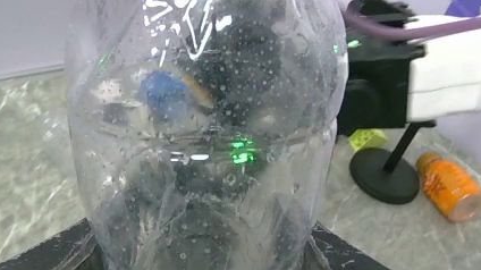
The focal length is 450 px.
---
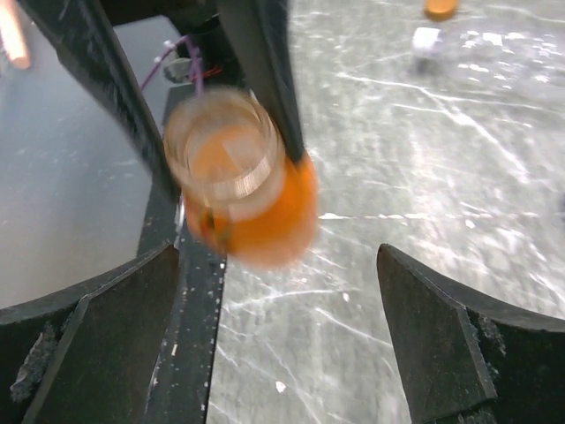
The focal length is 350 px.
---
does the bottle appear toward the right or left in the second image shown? Right.
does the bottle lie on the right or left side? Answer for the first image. Right.
